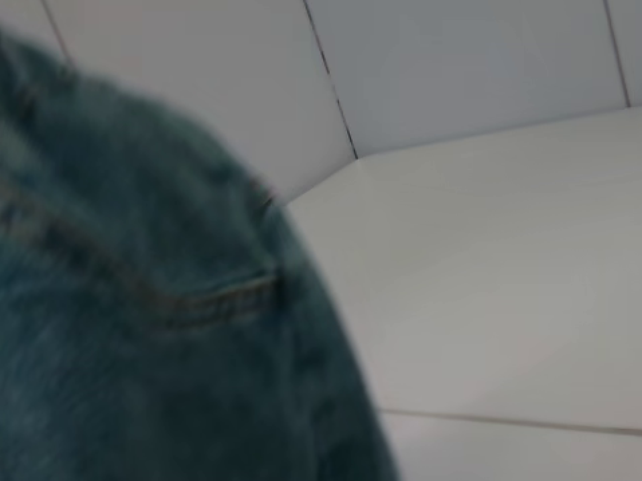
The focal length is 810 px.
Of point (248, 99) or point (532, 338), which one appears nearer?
point (532, 338)

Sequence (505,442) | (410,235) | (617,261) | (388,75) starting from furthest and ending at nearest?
(388,75) → (410,235) → (617,261) → (505,442)

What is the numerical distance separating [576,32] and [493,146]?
15.6 centimetres

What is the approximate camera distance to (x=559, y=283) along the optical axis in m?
0.544

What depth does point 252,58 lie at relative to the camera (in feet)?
3.205

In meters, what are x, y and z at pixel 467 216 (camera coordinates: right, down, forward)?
(0.135, -0.022, 0.748)

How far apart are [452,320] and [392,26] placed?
0.554 meters

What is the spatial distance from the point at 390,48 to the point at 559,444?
72.2cm

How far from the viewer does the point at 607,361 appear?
1.411ft

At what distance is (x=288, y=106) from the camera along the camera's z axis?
1.021 m

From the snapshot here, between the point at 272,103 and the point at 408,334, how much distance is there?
52.2cm

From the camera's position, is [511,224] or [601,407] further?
[511,224]

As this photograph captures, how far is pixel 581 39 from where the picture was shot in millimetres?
881

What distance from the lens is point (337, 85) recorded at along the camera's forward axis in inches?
42.64

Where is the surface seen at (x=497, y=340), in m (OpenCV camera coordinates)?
(0.108, 0.061, 0.495)

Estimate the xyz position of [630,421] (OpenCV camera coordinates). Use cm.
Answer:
(14.1, 8.2, 37.3)

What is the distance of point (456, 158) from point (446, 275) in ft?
1.195

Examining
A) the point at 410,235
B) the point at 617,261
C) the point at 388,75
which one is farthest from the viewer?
the point at 388,75

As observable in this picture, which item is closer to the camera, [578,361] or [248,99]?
[578,361]

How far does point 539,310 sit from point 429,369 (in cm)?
8.5

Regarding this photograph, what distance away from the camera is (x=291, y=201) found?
103.1 centimetres

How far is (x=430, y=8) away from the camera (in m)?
0.957

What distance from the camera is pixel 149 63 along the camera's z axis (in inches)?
34.45
